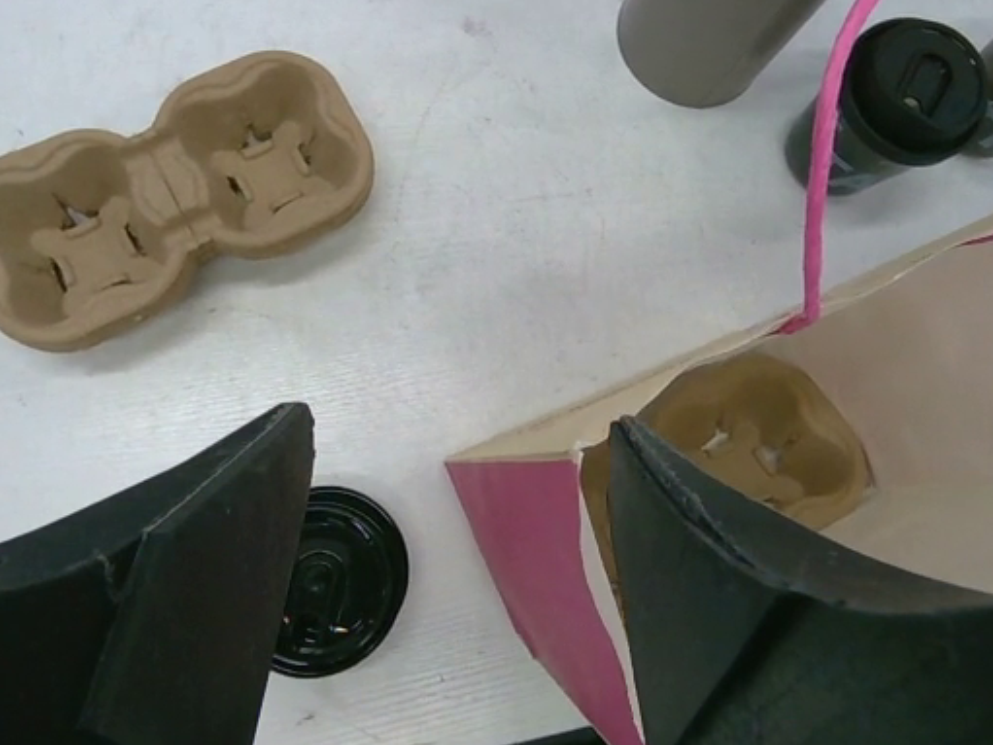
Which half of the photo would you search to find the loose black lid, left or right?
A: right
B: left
B

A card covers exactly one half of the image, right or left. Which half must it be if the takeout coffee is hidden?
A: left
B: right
B

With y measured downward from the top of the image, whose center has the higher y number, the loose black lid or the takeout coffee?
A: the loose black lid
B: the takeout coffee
A

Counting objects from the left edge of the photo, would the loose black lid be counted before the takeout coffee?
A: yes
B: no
A

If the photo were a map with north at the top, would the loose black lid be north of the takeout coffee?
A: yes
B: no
B

